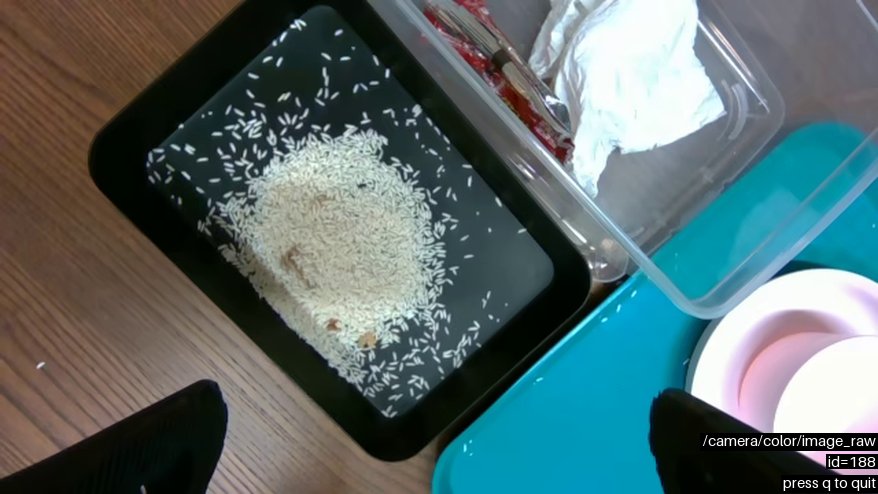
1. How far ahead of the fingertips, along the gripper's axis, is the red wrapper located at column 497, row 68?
209 millimetres
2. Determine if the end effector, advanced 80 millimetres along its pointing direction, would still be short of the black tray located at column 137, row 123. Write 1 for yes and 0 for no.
1
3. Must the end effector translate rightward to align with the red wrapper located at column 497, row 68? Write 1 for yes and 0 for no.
1
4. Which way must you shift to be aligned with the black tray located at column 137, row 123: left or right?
left
